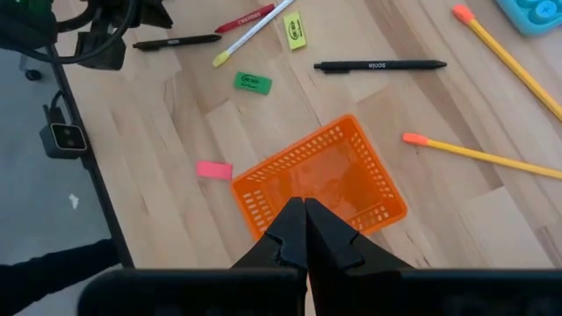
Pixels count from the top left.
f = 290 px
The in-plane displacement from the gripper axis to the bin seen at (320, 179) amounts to 1.6in to the right and 3.4in down.
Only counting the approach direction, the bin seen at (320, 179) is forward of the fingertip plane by 8.6in.
